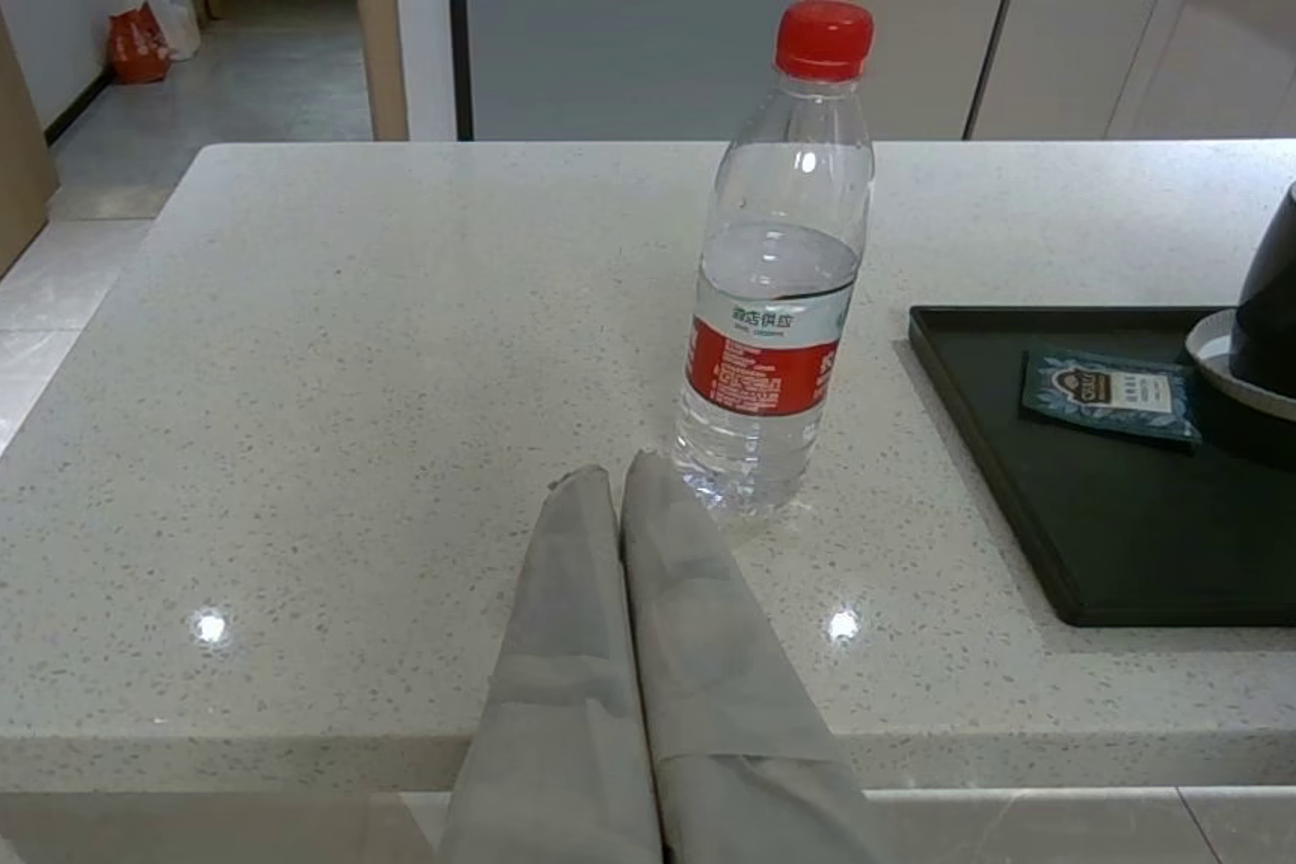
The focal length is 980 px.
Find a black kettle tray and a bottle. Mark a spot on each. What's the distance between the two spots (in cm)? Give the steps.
Black kettle tray: pixel (1171, 537), depth: about 44.5 cm
Bottle: pixel (783, 251), depth: about 37.6 cm
Offset across the image: about 22.5 cm
Depth offset = 44.5 - 37.6 = 6.9 cm
Total distance = sqrt(offset across the image^2 + depth offset^2) = sqrt(22.5^2 + 6.9^2) = 23.5 cm
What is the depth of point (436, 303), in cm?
60.2
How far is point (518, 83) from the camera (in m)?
1.655
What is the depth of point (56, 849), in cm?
45.4
